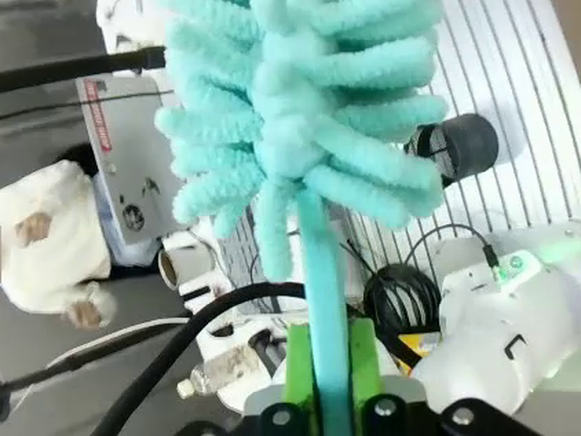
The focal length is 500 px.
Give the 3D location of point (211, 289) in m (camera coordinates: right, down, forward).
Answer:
(-0.177, 0.159, 1.090)

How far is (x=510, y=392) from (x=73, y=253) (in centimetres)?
146.2

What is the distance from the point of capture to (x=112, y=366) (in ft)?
7.462

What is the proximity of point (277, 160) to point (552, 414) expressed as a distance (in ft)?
2.471

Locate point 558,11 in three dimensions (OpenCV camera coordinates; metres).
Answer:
(0.230, -0.178, 0.359)

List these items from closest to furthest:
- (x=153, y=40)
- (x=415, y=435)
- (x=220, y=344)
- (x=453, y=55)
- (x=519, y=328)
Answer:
(x=415, y=435), (x=519, y=328), (x=453, y=55), (x=153, y=40), (x=220, y=344)

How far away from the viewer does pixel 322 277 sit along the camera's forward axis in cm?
11.7

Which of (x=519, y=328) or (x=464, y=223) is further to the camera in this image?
(x=464, y=223)

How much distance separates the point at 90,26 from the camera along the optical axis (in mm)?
2600

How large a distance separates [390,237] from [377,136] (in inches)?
27.18

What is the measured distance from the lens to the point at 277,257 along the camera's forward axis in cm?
12.2

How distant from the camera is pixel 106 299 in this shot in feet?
5.515

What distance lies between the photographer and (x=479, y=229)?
2.117 feet

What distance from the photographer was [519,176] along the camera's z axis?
22.85 inches

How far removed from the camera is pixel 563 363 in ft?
1.868

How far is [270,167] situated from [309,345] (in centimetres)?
4.9

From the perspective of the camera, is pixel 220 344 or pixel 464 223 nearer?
pixel 464 223

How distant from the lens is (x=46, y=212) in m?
1.472

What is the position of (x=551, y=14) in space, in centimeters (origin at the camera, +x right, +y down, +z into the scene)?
(30.0, -23.6, 48.5)

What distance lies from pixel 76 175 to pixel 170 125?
1.602 metres

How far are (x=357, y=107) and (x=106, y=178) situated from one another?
0.854 metres

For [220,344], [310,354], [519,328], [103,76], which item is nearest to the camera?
[310,354]

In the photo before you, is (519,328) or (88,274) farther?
(88,274)
